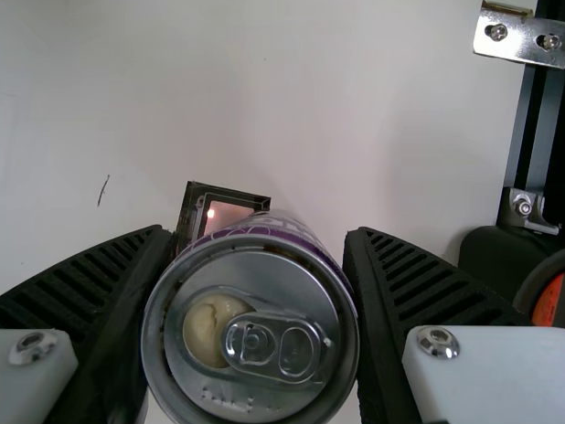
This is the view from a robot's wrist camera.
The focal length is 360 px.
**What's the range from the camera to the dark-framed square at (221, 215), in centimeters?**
Close to 25.0 centimeters.

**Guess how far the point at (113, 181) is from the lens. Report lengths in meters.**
The point at (113, 181) sits about 0.247 meters away.

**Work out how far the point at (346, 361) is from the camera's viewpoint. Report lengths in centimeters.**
It's about 9.4 centimeters away.

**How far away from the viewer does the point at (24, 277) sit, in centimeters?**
24.7 centimeters, roughly.

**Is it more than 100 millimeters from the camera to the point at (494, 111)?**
Yes

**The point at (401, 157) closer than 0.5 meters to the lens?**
Yes

